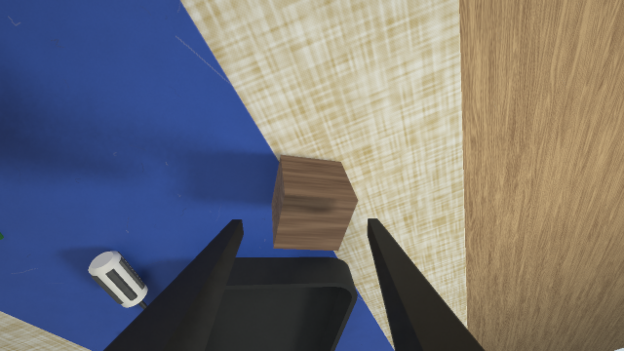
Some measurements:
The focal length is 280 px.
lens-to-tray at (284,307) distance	30cm.
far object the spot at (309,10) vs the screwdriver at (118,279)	The screwdriver at (118,279).
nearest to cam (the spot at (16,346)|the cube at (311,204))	The cube at (311,204).
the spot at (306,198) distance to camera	16cm.
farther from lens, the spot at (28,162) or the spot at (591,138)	The spot at (591,138).
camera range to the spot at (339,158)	21cm.
